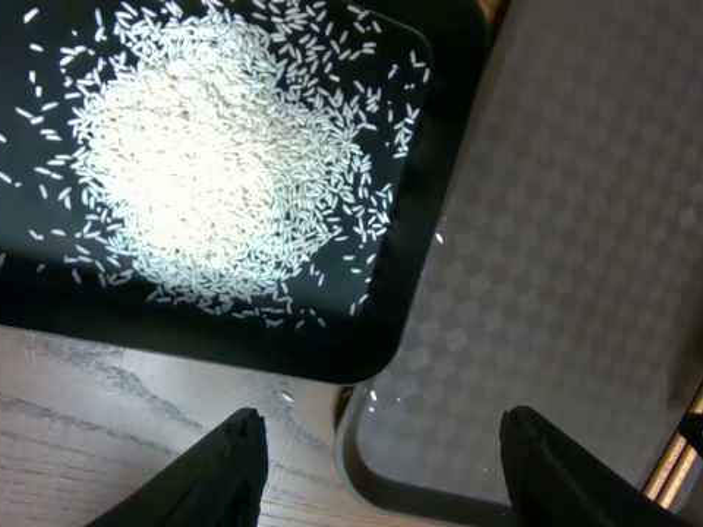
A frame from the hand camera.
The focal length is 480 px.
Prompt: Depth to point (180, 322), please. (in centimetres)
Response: 23.7

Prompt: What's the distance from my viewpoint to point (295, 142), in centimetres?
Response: 23.5

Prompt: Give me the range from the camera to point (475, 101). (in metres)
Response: 0.253

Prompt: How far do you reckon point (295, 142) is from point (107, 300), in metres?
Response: 0.116

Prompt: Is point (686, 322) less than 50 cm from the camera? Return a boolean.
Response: true

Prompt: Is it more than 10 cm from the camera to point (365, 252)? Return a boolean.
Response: true

